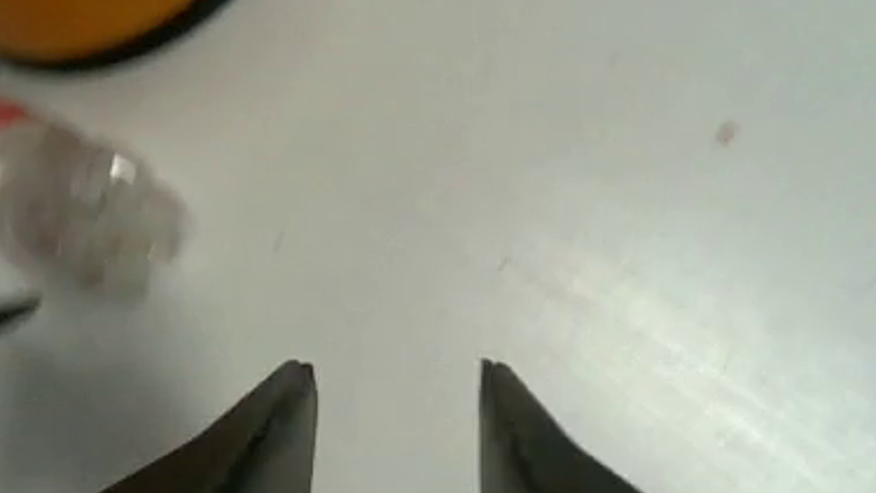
the bottle left-right relation to gripper - left
the bottle ahead of fingertips along the gripper's pointing direction - 17 centimeters
